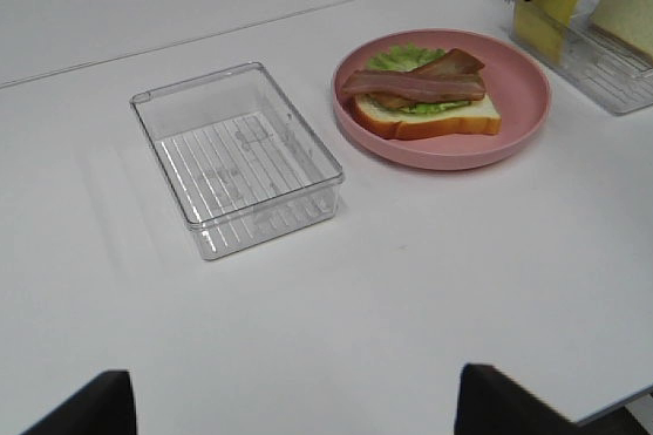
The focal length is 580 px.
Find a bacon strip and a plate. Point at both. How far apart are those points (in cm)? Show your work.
Bacon strip: pixel (406, 85), depth ~ 56.4 cm
Plate: pixel (515, 81), depth ~ 58.9 cm
Difference across the image ~ 11.5 cm
Depth difference = 58.9 - 56.4 = 2.5 cm
Straight-line distance = sqrt(difference across the image**2 + depth difference**2) = sqrt(11.5**2 + 2.5**2) = 11.8 cm
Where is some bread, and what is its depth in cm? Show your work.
Pixel: (478, 117)
Edges: (354, 117), (500, 117)
Span in pixels = 500 - 354 = 146 px
Actual span ~ 13.5 cm
Depth = focal length * actual span / span in pixels = 580 * 13.5 / 146 = 53.6 cm
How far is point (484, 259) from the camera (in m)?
0.463
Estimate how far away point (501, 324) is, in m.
0.422
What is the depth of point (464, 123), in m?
0.551
